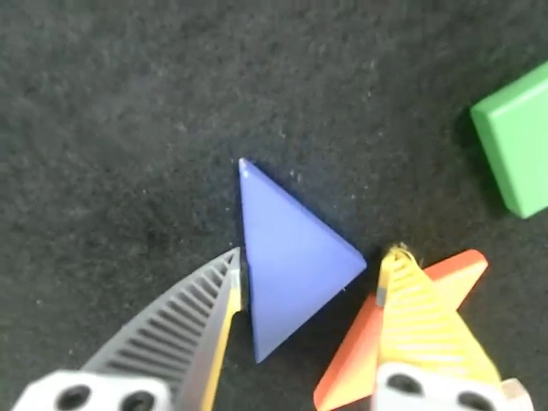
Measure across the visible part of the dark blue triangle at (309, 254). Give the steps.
Physical size ~ 3.1 cm
Opposite edges: (247, 260), (357, 250)
Size in the image = sqrt((357 - 247)**2 + (260 - 250)**2) = 110 px
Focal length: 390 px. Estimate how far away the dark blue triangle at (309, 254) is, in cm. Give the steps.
Depth = focal length * physical size / size in the image = 390 * 3.1 / 110 = 11.0 cm
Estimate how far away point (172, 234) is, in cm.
11.0
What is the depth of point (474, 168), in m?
0.108
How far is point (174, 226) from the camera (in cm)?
10.9
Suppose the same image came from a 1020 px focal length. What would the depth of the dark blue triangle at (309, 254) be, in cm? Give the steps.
Depth = focal length * physical size / size in the image = 1020 * 3.1 / 110 = 28.7 cm
